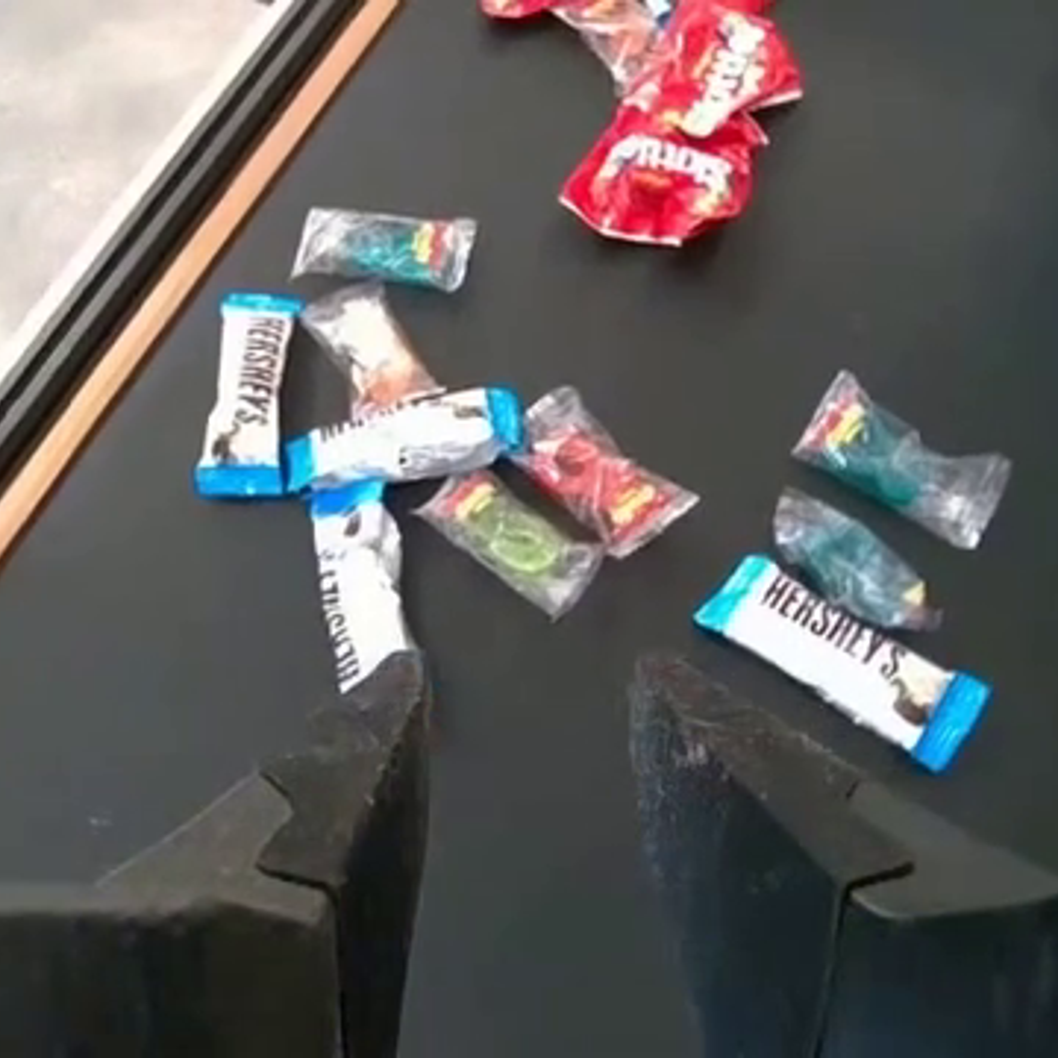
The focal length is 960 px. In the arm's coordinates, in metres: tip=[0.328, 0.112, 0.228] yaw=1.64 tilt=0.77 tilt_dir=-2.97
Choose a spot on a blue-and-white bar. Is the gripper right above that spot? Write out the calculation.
Blue-and-white bar: at (360, 574)
Going straight down, the gripper lands at: (552, 874)
Error right in the picture ≈ -0.066 m
Error up in the picture ≈ 0.105 m
Picture right, in the arm's axes = (cos(yaw), sin(yaw)) = (cos(1.64), sin(1.64)) = (-0.069, 0.998)
Picture up, in the arm's axes = (-sin(yaw), cos(yaw)) = (-0.998, -0.069)
Move = error right · picture right + error up · picture up = -0.066 · (-0.069, 0.998) + 0.105 · (-0.998, -0.069) = (-0.100, -0.073) m
Target = tip + move = (0.328, 0.112) + (-0.100, -0.073) = (0.228, 0.039) m
Distance to move = √((-0.100)² + (-0.073)²) = 0.124 m
Lined up (within 0.02 m)? 0.124 ≥ 0.02, so no
